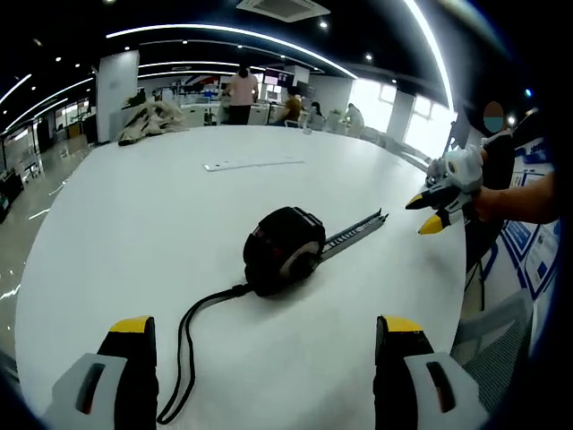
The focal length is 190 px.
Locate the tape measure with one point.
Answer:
[286, 251]

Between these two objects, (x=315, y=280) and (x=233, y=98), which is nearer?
(x=315, y=280)

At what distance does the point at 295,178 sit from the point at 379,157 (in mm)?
931

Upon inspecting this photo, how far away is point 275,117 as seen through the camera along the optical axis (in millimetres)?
3076

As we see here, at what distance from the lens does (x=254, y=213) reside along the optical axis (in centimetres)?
31.2

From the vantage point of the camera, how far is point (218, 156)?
1.649 feet

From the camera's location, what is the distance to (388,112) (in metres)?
3.865

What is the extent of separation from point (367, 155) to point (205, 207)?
101.7cm

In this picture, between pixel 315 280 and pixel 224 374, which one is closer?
pixel 224 374

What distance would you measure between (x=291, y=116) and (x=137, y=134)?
284.5 centimetres

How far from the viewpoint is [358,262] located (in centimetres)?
25.9

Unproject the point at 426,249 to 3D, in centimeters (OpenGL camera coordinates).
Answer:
(33.7, -5.0, -32.1)

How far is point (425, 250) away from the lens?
318 millimetres

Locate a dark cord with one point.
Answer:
(183,350)

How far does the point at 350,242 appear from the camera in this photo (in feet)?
0.936

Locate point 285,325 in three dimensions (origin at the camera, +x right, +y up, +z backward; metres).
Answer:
(0.010, -0.099, -0.173)

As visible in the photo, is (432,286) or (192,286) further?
(432,286)

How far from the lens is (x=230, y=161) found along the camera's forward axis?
18.80 inches

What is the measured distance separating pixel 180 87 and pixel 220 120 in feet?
10.418
